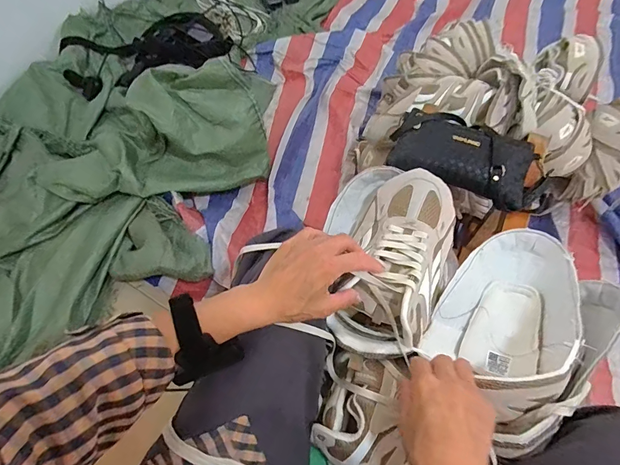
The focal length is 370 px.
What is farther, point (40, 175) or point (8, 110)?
point (8, 110)

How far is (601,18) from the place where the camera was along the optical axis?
1246mm

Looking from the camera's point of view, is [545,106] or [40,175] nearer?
[545,106]

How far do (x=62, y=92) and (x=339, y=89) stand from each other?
2.643ft

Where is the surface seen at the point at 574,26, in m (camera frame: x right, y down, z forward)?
(0.894, -0.696, 1.249)

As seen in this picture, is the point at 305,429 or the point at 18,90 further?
the point at 18,90

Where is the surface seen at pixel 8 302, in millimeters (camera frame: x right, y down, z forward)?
(-687, 159, 850)

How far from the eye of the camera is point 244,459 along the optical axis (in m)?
0.363

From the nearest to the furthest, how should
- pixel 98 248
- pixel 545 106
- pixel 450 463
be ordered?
pixel 450 463
pixel 545 106
pixel 98 248

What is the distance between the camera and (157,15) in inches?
50.89

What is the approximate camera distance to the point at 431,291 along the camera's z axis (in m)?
0.453

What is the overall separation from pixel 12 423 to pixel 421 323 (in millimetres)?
383

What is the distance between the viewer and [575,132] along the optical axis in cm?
71.3

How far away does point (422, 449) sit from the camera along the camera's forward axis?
301mm

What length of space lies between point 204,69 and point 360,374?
713 mm

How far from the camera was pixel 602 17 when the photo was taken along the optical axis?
4.095 feet

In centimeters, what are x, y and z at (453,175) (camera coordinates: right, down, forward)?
(22.6, -8.9, 58.1)

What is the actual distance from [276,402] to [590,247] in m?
0.888

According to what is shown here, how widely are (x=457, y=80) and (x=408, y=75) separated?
10.8cm

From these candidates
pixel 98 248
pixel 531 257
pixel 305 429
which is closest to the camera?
pixel 305 429

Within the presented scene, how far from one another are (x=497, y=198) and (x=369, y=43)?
2.800 ft

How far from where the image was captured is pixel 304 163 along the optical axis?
40.67 inches

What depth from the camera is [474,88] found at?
2.310ft
